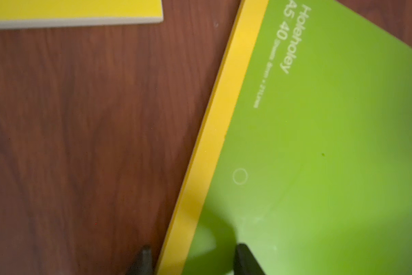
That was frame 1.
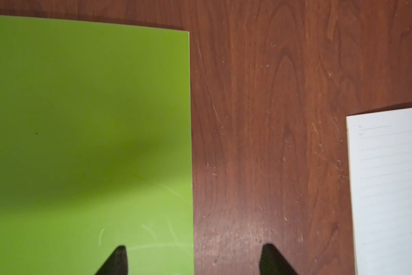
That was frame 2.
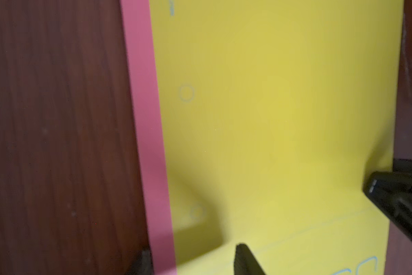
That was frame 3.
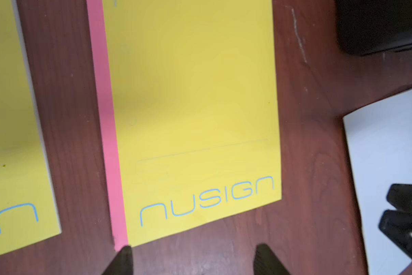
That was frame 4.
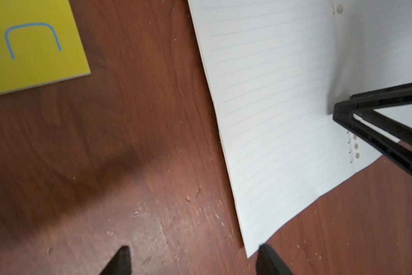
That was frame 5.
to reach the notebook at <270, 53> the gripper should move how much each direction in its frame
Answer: About 5.6 cm to the right, 5.1 cm up and 11.5 cm forward.
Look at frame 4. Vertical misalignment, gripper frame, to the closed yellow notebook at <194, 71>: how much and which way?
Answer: 3.7 cm up in the wrist view.
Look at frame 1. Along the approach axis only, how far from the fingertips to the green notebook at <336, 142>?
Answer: It's 3.2 cm.
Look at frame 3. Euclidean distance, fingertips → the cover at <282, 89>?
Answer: I'd put it at 7.7 cm.
